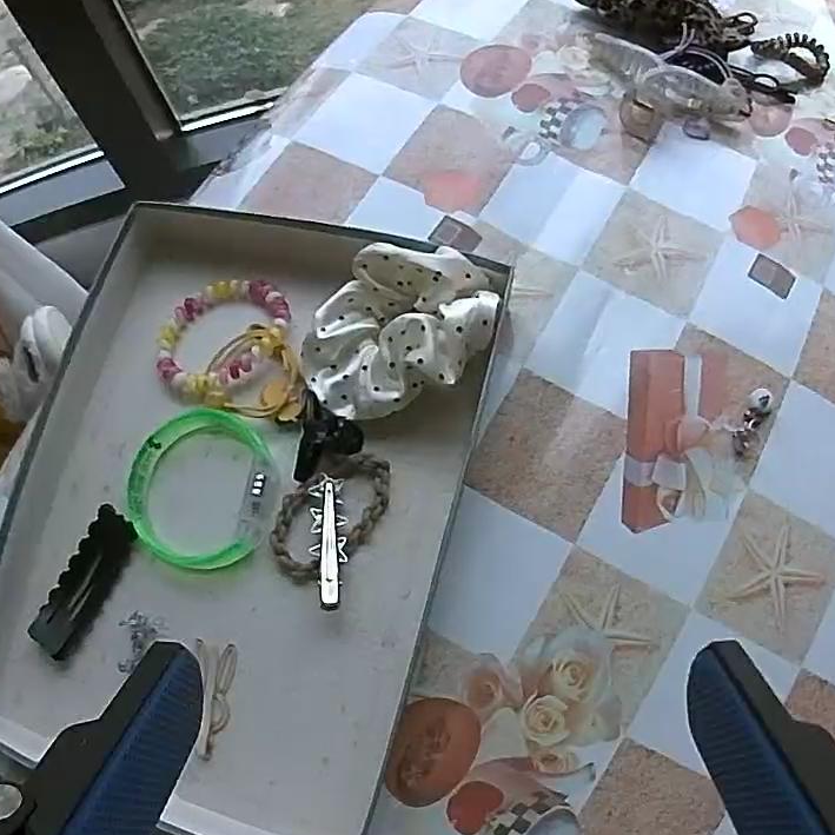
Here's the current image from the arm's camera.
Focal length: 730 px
Q: Within the camera frame, is the cloth at pixel column 405, row 325 situated up or down from the tray at pixel column 282, row 793?
A: up
Q: In the robot's view, is the cloth at pixel column 405, row 325 narrower than 16 centimeters?
A: yes
Q: Which horizontal direction must the tray at pixel column 282, row 793 itself travel to be centred in the picture?
A: right
